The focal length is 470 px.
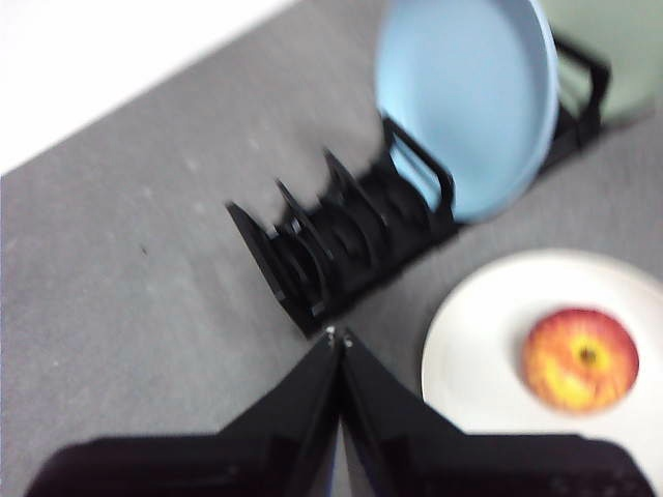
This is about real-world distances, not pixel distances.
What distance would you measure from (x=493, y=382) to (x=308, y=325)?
159 millimetres

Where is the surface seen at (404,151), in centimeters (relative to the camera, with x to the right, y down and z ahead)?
(6.6, -9.9, 47.6)

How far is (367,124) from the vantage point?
0.55m

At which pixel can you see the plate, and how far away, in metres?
(486, 321), 0.387 metres

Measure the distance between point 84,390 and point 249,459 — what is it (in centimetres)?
48.2

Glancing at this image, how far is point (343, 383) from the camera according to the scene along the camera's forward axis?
106 mm

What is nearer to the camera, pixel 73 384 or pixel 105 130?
pixel 73 384

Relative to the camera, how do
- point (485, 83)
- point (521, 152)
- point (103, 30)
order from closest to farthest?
point (521, 152)
point (485, 83)
point (103, 30)

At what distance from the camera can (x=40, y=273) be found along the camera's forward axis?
22.00 inches

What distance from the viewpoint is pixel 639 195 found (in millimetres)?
415

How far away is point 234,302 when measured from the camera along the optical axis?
468 mm

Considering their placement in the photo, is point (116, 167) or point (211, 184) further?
point (116, 167)

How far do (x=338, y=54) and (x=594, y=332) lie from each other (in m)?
0.48

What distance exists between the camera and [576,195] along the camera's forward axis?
1.417ft

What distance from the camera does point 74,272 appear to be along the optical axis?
54.5 centimetres

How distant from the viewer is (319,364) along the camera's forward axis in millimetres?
104

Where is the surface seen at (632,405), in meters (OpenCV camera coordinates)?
(0.205, 0.109, 0.330)

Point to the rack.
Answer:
(332,242)

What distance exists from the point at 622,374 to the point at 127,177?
575 millimetres
